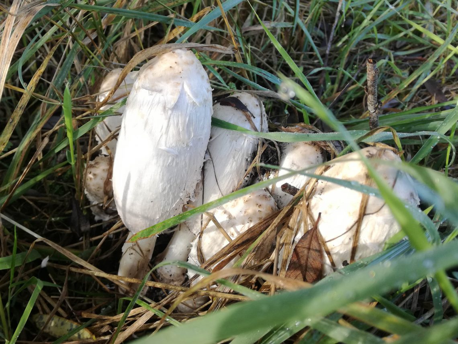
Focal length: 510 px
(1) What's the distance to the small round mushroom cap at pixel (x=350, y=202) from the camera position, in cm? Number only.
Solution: 27.7
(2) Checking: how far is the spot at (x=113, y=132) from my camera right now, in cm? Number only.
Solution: 37.1
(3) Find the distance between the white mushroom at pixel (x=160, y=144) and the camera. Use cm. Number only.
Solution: 29.7
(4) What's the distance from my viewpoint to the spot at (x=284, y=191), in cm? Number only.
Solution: 33.6
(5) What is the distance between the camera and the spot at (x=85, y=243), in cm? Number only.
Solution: 40.0
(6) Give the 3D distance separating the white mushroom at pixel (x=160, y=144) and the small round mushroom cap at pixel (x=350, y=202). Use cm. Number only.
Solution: 11.3
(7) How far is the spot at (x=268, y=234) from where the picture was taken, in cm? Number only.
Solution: 31.6
